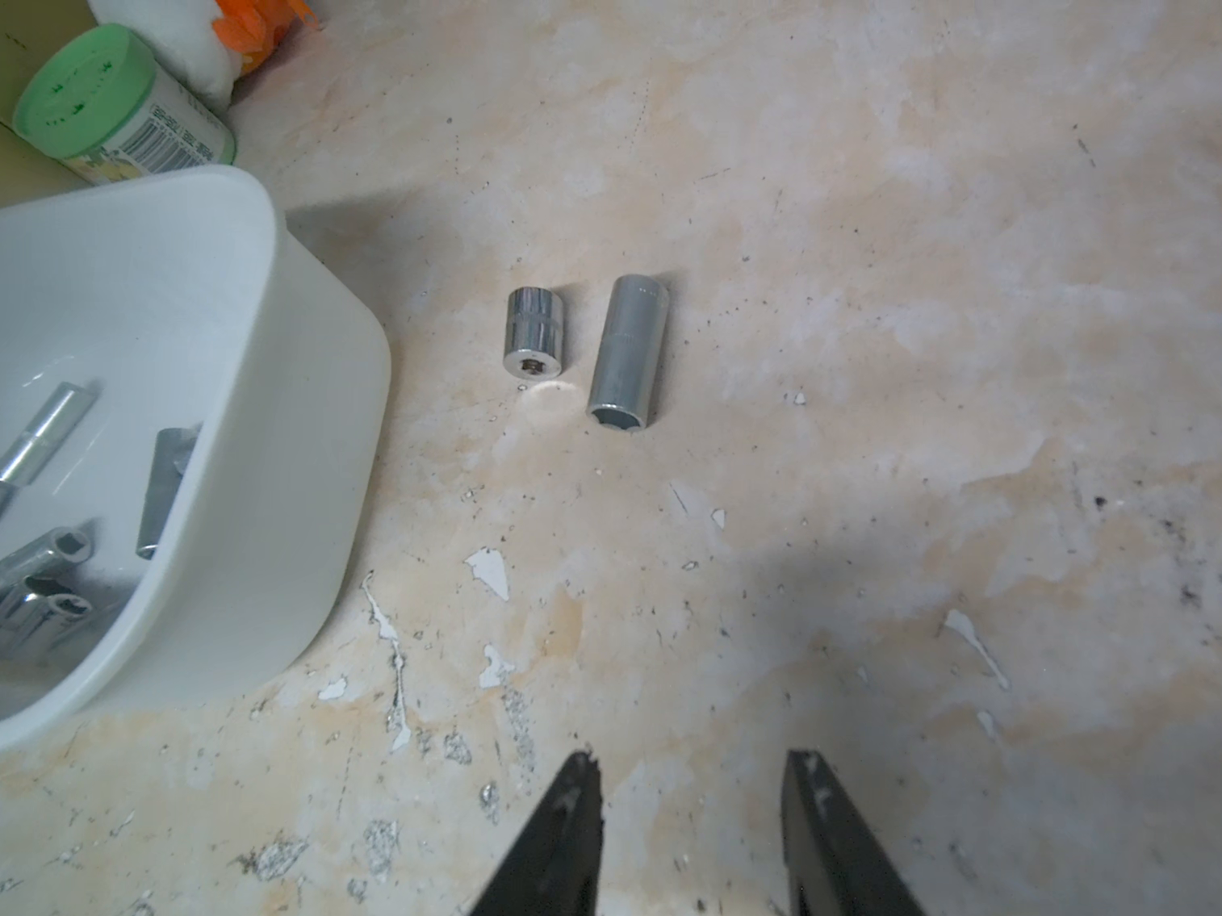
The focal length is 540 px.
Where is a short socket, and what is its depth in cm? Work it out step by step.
Location: (536, 311)
Endpoints: (506, 332), (564, 334)
Size in the image = √((564 - 506)² + (334 - 332)²) = 58 px
True size ≈ 1.9 cm
Depth = focal length · true size / size in the image = 540 · 1.9 / 58 = 17.7 cm
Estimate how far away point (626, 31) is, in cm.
24.9
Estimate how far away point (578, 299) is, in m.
0.206
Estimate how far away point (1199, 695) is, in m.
0.126
